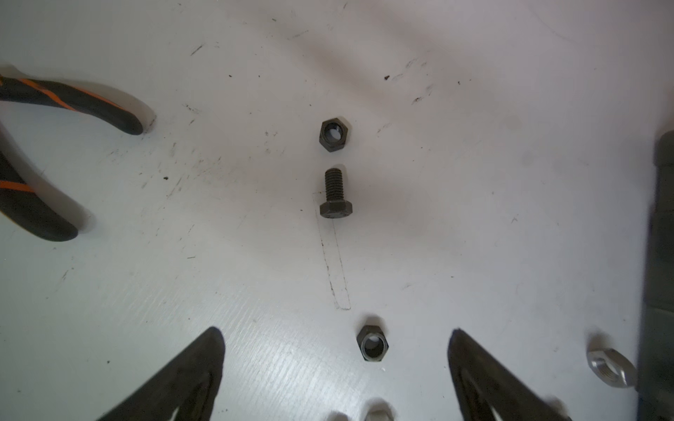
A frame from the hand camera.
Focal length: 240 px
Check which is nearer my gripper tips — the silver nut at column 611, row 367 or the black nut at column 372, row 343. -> The black nut.
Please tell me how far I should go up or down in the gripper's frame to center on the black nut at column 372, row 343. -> Down 3.2 inches.
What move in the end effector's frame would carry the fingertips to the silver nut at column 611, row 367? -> Right 8.6 inches / down 3.9 inches / forward 2.0 inches.
